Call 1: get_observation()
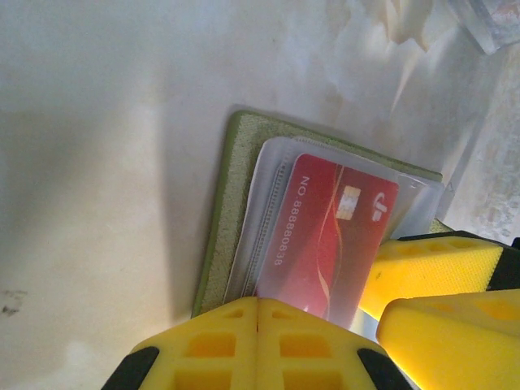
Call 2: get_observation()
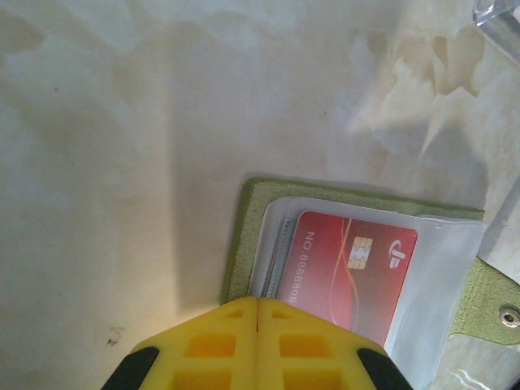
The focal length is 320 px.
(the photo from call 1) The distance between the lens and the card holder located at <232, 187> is 3 inches.
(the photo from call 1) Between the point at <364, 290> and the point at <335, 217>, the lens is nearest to the point at <335, 217>.
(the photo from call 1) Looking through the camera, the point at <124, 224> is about 3 inches away.
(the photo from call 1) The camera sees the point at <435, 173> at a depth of 7 inches.
